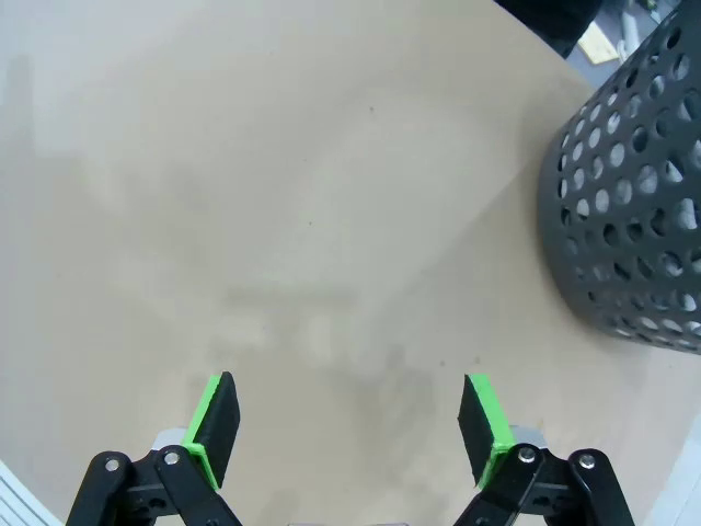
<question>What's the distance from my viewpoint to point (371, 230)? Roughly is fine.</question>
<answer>Somewhere near 0.25 m.</answer>
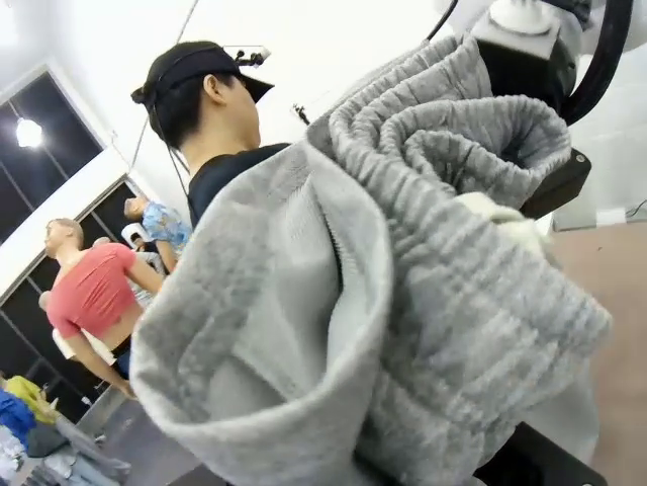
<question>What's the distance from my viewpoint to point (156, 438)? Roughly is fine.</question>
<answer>Somewhere near 2.74 m.</answer>
